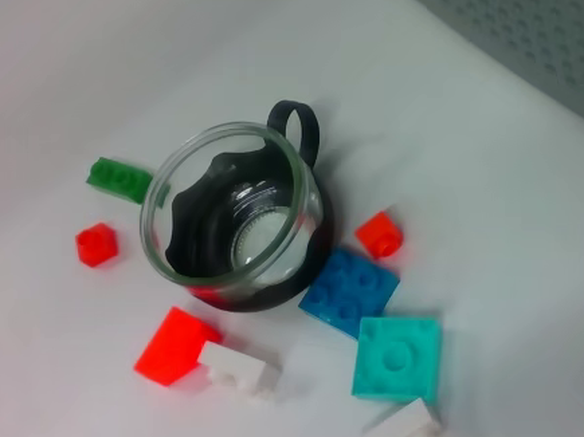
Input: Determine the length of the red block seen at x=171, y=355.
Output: about 1.2 inches
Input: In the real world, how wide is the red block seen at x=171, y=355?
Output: about 0.9 inches
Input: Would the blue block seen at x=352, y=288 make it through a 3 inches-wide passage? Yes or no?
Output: yes
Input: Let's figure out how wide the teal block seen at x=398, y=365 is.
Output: about 1.3 inches
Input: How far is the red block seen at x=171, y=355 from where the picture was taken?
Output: about 13.8 inches
